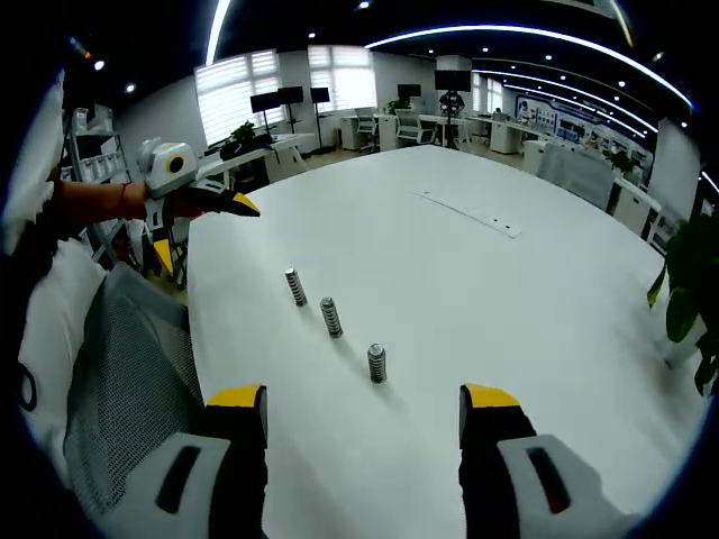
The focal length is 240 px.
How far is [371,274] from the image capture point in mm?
359

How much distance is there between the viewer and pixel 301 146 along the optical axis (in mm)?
4203

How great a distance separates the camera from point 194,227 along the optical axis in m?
0.609

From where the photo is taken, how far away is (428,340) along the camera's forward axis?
0.263 m

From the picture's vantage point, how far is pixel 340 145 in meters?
4.585

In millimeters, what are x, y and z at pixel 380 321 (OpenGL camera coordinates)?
(21, -54, -292)

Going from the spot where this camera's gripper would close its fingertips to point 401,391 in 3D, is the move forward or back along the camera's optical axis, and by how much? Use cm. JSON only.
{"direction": "forward", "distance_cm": 9.4}

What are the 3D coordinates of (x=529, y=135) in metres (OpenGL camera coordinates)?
(3.957, 3.411, -3.831)

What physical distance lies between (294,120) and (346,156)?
1326 mm

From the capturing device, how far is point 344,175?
2.461ft

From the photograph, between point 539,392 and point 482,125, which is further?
point 482,125

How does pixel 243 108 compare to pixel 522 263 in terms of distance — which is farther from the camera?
pixel 243 108

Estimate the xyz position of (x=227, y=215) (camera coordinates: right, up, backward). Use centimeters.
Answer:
(-42.3, 19.6, -63.1)

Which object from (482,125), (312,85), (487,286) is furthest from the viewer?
(482,125)

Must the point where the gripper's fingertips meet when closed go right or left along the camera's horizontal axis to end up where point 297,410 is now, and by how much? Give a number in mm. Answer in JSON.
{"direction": "left", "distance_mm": 73}

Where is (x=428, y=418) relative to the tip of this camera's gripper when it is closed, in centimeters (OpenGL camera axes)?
(5.9, -7.4, -6.9)

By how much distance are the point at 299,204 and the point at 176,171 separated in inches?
15.37

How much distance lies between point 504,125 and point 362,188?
5.148 m

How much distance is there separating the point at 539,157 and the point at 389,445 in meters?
2.783

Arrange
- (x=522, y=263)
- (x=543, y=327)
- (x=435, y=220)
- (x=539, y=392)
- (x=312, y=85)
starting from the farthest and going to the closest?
1. (x=312, y=85)
2. (x=435, y=220)
3. (x=522, y=263)
4. (x=543, y=327)
5. (x=539, y=392)

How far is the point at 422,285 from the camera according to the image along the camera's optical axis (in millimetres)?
332

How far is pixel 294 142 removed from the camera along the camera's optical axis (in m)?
1.954

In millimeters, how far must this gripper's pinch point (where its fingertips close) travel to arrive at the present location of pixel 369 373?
121

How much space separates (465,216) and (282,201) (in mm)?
494

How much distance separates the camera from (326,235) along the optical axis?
45.9 cm

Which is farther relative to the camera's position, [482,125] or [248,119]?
[482,125]

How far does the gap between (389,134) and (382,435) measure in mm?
4139
